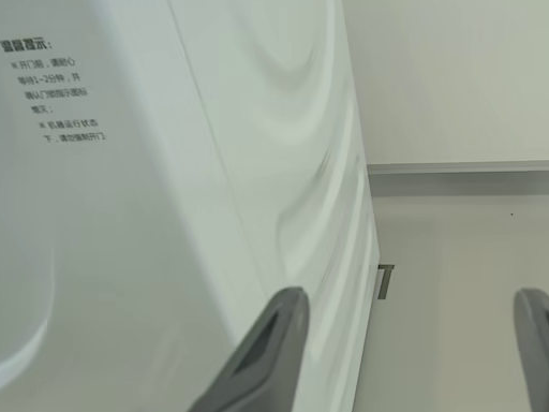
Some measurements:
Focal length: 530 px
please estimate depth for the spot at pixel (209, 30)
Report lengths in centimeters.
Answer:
31.9cm.
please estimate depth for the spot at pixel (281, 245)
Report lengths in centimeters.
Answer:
40.5cm.
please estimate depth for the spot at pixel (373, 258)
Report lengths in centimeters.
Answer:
79.0cm.
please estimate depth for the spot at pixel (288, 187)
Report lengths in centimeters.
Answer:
43.5cm.
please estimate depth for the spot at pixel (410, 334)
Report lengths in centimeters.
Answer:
69.3cm.
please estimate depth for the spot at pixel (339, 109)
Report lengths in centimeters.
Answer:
63.0cm.
